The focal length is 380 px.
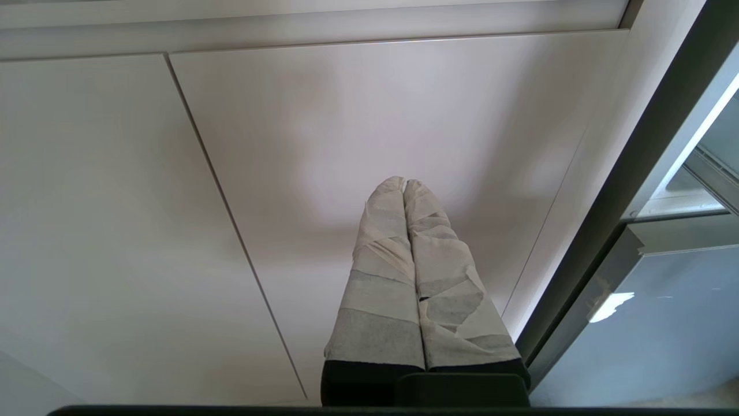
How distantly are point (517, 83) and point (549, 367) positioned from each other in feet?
2.185

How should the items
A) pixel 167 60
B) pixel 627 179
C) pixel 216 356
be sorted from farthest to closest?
pixel 216 356 > pixel 627 179 > pixel 167 60

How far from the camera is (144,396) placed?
3.259ft

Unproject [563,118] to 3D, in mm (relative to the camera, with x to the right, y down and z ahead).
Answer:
(225, -108, 413)

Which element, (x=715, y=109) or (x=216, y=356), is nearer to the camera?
(x=715, y=109)

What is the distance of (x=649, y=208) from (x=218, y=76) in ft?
1.888

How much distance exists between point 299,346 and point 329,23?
67.9 centimetres

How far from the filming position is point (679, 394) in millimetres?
1037

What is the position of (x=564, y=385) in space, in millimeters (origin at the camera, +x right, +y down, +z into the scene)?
(471, 400, 856)

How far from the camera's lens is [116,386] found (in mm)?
936

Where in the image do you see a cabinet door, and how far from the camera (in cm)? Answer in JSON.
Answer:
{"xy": [376, 116], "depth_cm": 39.4}

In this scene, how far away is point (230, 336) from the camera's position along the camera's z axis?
0.753m

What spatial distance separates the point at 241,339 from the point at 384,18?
0.671m

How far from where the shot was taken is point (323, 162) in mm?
434

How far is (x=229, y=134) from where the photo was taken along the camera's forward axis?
1.303 feet

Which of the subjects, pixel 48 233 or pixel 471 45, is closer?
pixel 471 45

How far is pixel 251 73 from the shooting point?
0.350 meters

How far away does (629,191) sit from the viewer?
0.496 meters
